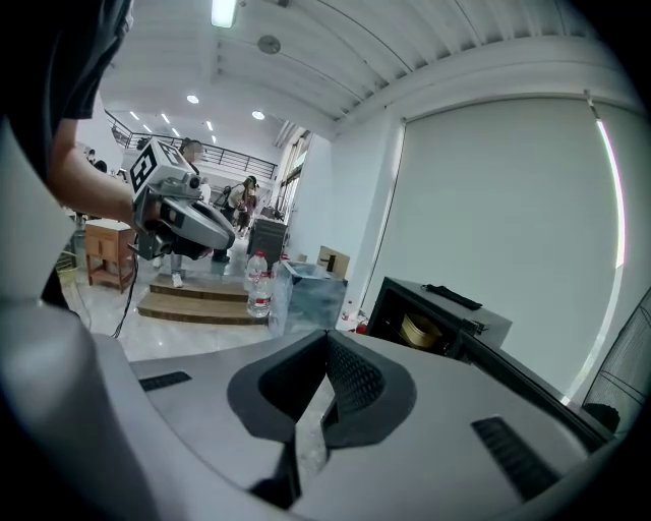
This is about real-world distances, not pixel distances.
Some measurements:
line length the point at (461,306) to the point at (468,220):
0.81 metres.
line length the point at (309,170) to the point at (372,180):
1.80 metres.
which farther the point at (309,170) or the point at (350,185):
The point at (309,170).
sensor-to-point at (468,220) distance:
0.83 metres.
